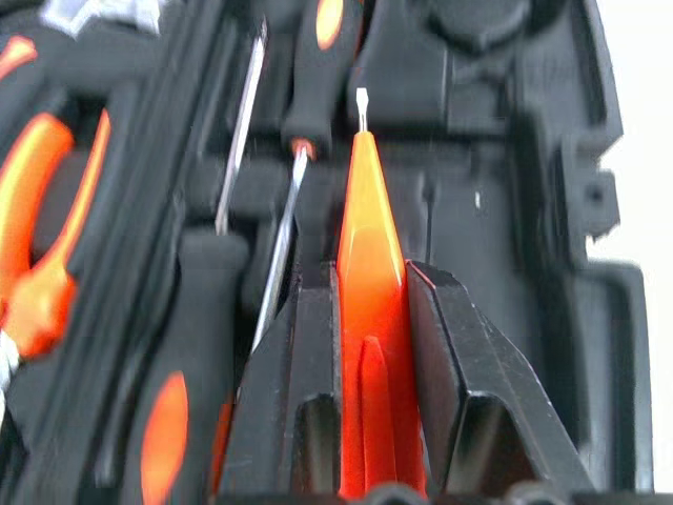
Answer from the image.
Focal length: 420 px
I need to know: is the surface at column 266, row 258 over 0.07 m from the camera? Reply YES or NO.
Answer:
YES
Check: the surface at column 453, row 364 nearer than 0.1 m to camera? Reply YES or NO.
Answer:
YES
distance camera the surface at column 147, row 296
In metres, please.
Answer:
0.124 m
What's the 3D distance the surface at column 563, row 408 to the surface at column 266, row 258 (metres)?
Answer:
0.091 m
Find the depth of the surface at column 370, row 142. In metres, please.
Answer:
0.111 m
distance from camera to the surface at column 222, row 304 (metres)?
Answer:
0.121 m
Distance of the surface at column 563, row 408 from the lens (metres)?
Answer:
0.103 m
the depth at the surface at column 205, row 382 (metres)?
Answer:
0.112 m
